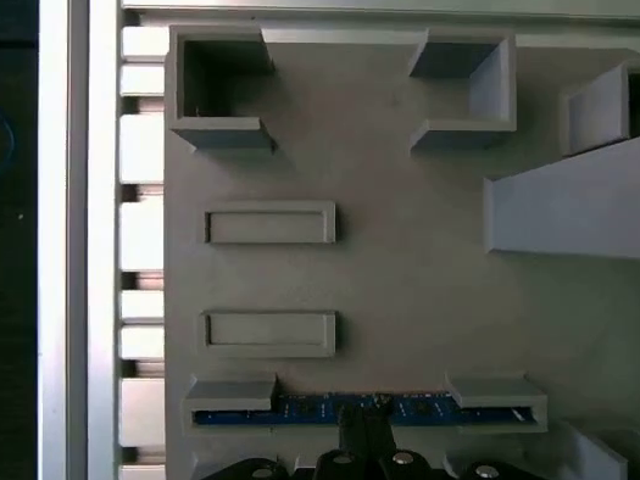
Now find how far the spot at <330, 100> is from the spot at <445, 70>. Answer in mm. Leave out the unit.
50
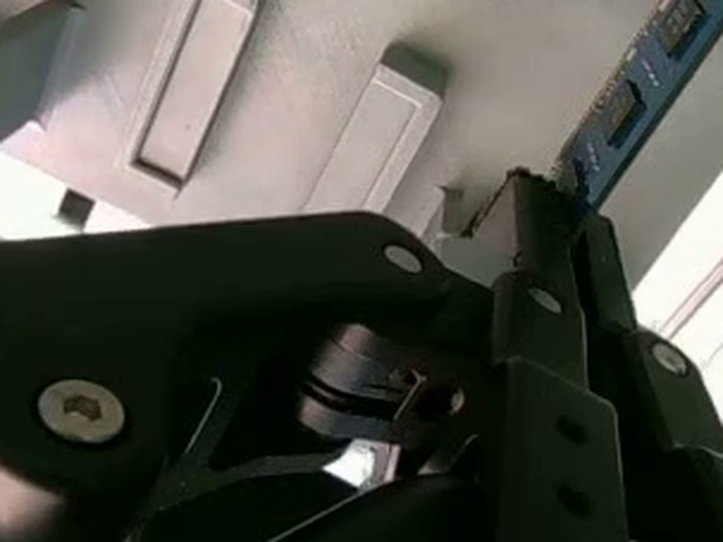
Now find how far the spot at <113, 335> is from the spot at <132, 533>. Answer in mm. Leave out the unit.
18
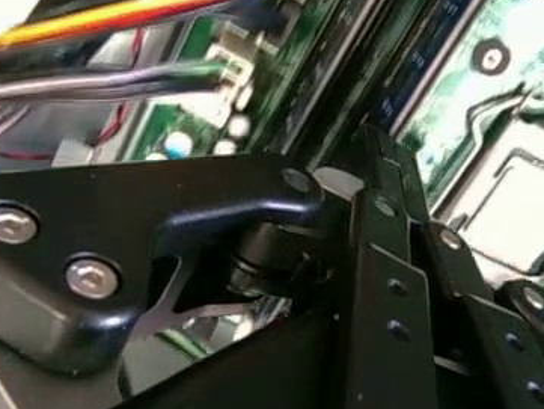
Now find how far the spot at <174, 144> is from the spot at <45, 52>. Answer in mm. Leave out the unit.
59
